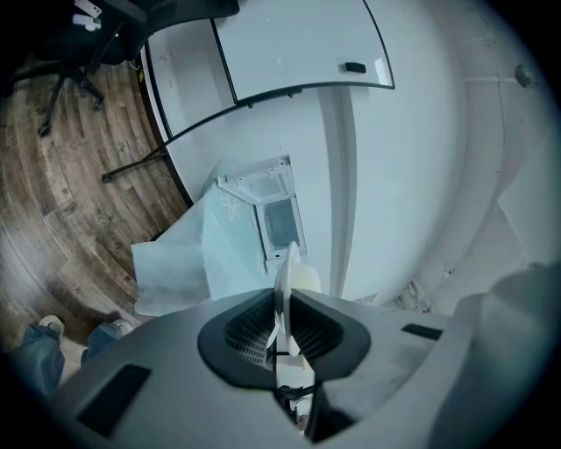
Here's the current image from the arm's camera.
the microwave near <276, 215> camera range	785 millimetres
farther of the point at <352, 138> and the point at <372, 288>	The point at <372, 288>
the point at <309, 203> distance to camera	1138 millimetres
